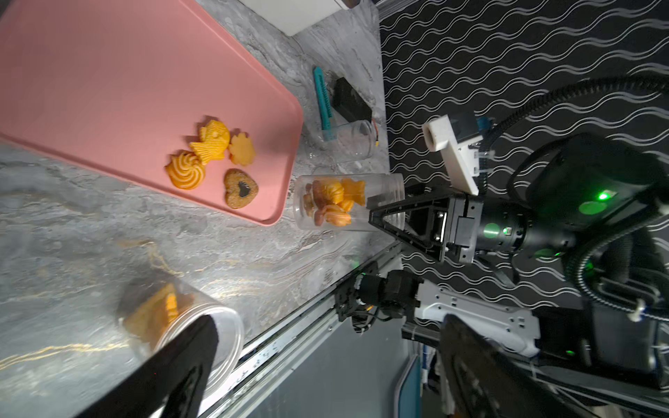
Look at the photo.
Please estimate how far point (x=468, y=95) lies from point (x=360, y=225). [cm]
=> 61.5 centimeters
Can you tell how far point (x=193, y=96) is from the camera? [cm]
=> 28.5 centimeters
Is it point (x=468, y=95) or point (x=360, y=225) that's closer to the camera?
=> point (x=360, y=225)
